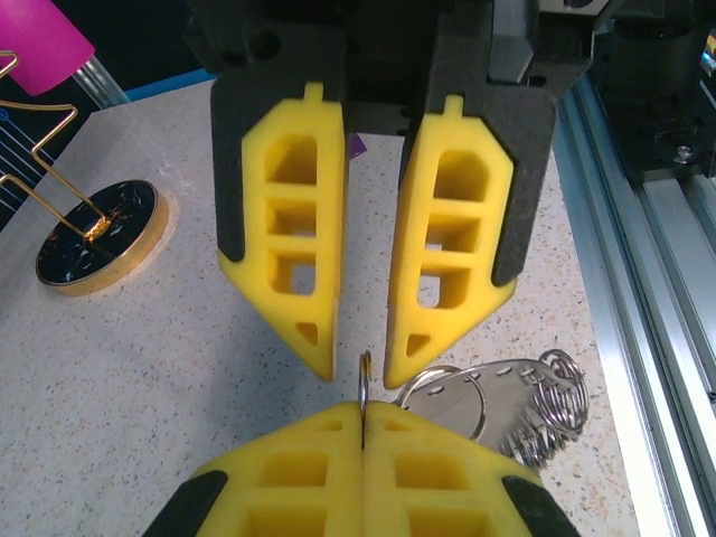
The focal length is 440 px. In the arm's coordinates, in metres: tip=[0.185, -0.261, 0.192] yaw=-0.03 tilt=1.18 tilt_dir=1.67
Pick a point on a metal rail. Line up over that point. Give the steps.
Metal rail: at (660, 281)
Spot straight below the gripper: below the picture
Offset right in the picture ≈ 0.139 m
Offset up in the picture ≈ 0.136 m
Picture right, in the arm's axes = (cos(yaw), sin(yaw)) = (cos(-0.03), sin(-0.03)) = (1.000, -0.030)
Picture up, in the arm's axes = (-sin(yaw), cos(yaw)) = (0.030, 1.000)
Move = offset right × picture right + offset up × picture up = 0.139 × (1.000, -0.030) + 0.136 × (0.030, 1.000) = (0.143, 0.132) m
Goal = tip + move = (0.185, -0.261) + (0.143, 0.132) = (0.328, -0.129) m
Length of the move = √(0.143² + 0.132²) = 0.195 m
Lined up before the move (within 0.02 m)? 0.195 ≥ 0.02, so no
